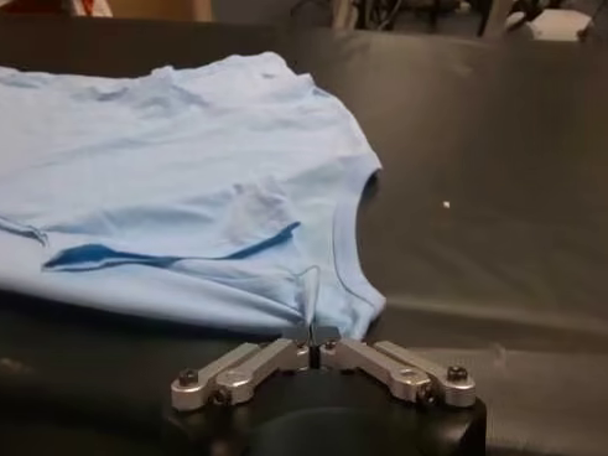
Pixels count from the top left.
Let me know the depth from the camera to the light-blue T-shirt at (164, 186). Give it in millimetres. 314 millimetres
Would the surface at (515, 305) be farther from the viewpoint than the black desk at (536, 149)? No
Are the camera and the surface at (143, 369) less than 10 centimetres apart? No
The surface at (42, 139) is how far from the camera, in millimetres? 367 millimetres
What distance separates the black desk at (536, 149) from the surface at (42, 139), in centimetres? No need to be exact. 47 centimetres
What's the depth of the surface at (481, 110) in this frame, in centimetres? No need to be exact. 45 centimetres
